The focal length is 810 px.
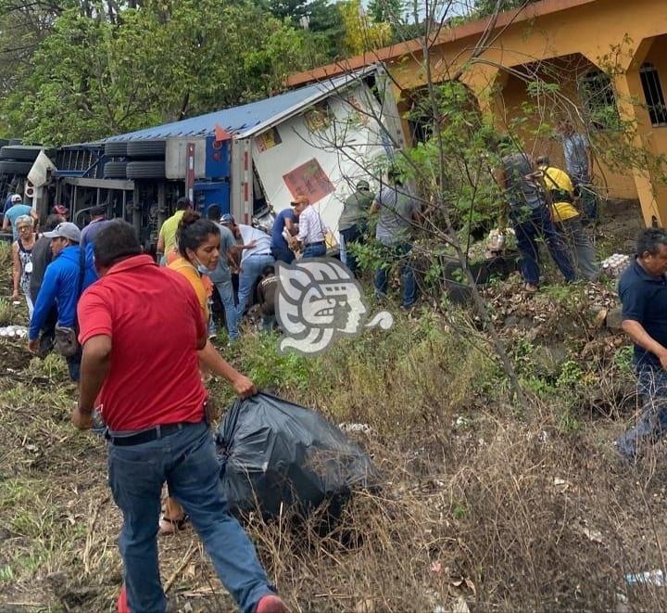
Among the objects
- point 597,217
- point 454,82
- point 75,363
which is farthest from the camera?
point 597,217

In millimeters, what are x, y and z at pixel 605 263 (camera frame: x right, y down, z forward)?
(2674, -419, 8008)

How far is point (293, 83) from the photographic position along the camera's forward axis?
16.2 metres

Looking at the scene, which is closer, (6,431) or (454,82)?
(454,82)

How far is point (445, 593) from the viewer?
3.21 metres

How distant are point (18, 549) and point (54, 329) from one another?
2281 mm

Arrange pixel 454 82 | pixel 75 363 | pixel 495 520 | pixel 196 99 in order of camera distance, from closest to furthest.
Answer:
pixel 495 520
pixel 454 82
pixel 75 363
pixel 196 99

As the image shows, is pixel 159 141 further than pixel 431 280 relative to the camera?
Yes

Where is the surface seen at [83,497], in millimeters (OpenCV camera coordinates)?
(-1518, 1160, 4949)

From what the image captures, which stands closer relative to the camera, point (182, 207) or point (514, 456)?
point (514, 456)

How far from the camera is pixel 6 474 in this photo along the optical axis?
5.30m

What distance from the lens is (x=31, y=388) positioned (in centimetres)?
730

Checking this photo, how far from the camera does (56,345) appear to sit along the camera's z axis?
6.14 m

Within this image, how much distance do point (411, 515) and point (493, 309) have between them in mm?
3942

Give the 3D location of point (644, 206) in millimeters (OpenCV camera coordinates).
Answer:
(3824, -1231, 10016)

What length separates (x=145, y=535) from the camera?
3.30 m

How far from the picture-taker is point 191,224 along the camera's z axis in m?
4.73

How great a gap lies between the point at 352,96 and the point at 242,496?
4636 millimetres

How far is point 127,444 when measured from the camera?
323 cm

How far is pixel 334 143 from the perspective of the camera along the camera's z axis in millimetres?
5172

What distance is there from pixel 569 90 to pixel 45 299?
6112 mm

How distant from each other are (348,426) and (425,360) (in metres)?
1.08

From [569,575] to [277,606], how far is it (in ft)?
3.62
